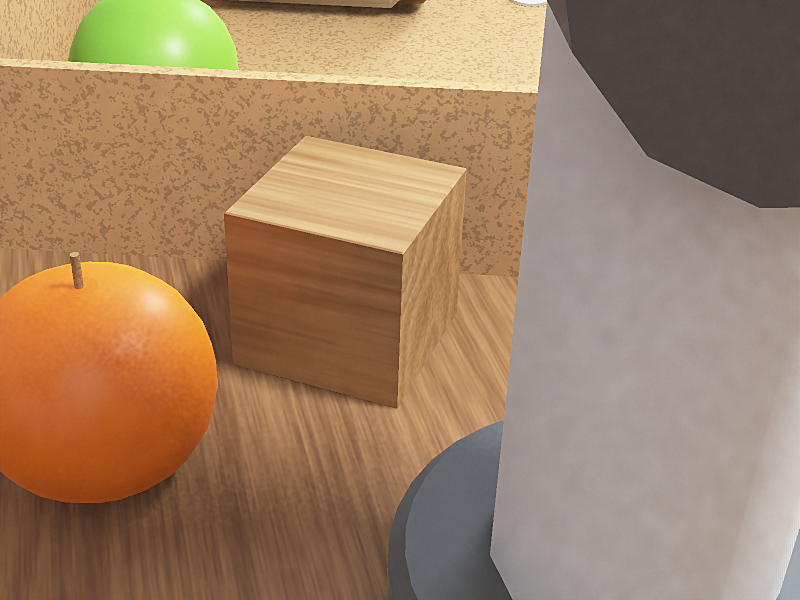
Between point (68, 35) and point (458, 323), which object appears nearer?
point (458, 323)

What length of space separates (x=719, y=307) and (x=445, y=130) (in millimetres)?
223

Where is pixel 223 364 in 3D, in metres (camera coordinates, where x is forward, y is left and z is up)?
(0.392, 0.059, -0.022)

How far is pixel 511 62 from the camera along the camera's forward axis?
0.61 m

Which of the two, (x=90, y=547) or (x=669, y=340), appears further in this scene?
(x=90, y=547)

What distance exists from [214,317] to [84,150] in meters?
0.08

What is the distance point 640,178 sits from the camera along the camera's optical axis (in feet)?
0.63

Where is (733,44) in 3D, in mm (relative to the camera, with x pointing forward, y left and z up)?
(157, -45, 34)

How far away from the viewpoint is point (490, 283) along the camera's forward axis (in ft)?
1.44

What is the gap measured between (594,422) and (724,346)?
31 mm

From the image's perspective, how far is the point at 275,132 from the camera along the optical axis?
0.41 meters

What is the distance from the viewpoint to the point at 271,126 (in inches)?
16.28

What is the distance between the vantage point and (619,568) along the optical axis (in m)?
0.24

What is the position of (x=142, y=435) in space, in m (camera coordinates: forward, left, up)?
(0.305, 0.067, -0.035)

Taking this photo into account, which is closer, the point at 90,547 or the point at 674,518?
the point at 674,518

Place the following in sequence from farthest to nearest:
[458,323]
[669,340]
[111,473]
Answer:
[458,323]
[111,473]
[669,340]

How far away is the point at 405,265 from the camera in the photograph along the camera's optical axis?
34.7cm

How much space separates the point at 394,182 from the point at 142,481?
12.6 cm

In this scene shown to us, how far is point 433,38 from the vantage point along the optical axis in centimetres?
63.3

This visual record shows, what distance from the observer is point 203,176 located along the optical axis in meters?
0.43

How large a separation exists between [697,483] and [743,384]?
0.079ft

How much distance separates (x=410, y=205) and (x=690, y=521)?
16.5 centimetres

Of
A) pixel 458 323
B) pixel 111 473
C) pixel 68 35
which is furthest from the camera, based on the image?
pixel 68 35
